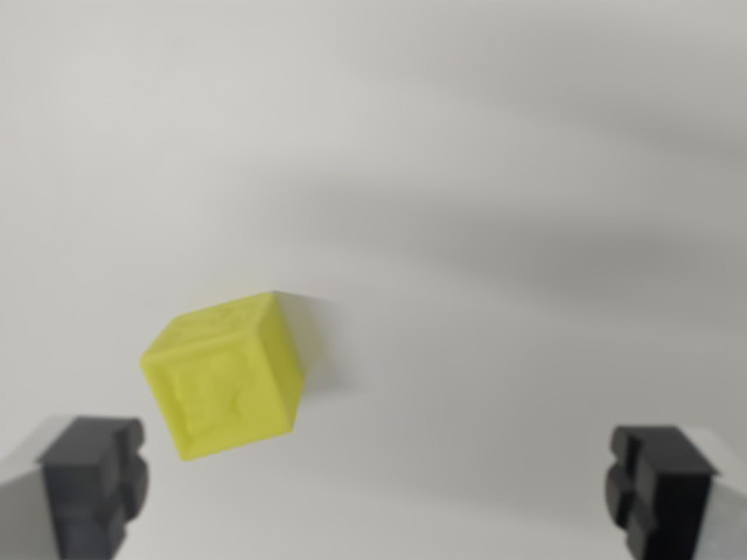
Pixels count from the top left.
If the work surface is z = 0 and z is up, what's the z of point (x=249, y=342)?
5.1 cm.

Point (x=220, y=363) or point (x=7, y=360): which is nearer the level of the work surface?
Point (x=7, y=360).

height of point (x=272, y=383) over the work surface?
5.1 cm.

